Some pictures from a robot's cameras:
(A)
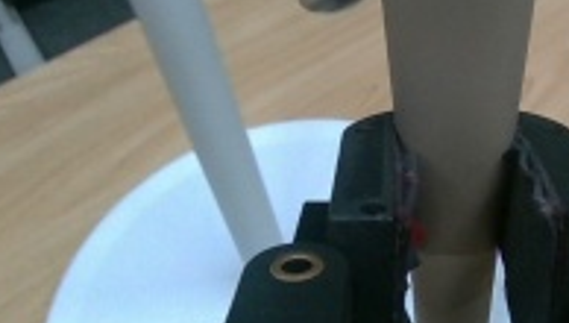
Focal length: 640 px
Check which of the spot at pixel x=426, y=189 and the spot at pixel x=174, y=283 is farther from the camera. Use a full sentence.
Of the two, the spot at pixel x=426, y=189 and the spot at pixel x=174, y=283, the farther is the spot at pixel x=174, y=283.

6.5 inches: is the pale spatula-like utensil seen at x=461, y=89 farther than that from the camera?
No

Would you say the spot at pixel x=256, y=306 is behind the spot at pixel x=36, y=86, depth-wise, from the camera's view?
No

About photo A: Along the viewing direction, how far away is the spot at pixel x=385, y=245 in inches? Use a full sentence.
The spot at pixel x=385, y=245 is at a depth of 3.0 inches.

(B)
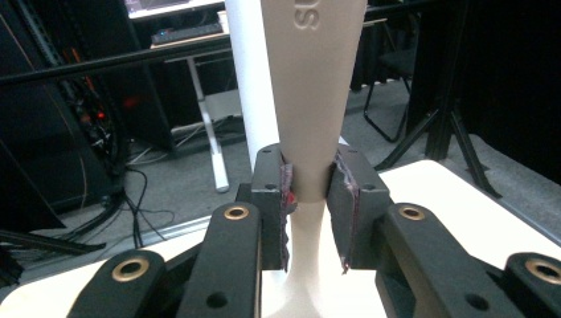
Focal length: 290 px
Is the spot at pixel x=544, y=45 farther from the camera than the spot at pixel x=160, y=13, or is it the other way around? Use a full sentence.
Of the spot at pixel x=544, y=45 and the spot at pixel x=160, y=13, the one farther from the camera is the spot at pixel x=160, y=13.

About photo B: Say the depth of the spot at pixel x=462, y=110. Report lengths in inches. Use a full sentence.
The distance from the camera to the spot at pixel x=462, y=110 is 56.7 inches.

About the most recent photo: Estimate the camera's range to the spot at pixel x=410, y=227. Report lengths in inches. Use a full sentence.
Measured from the camera, the spot at pixel x=410, y=227 is 2.6 inches away.

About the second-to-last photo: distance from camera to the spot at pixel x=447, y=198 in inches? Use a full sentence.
The camera is separated from the spot at pixel x=447, y=198 by 3.6 inches.

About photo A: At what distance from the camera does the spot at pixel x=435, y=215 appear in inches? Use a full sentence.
The distance between the lens and the spot at pixel x=435, y=215 is 3.8 inches.

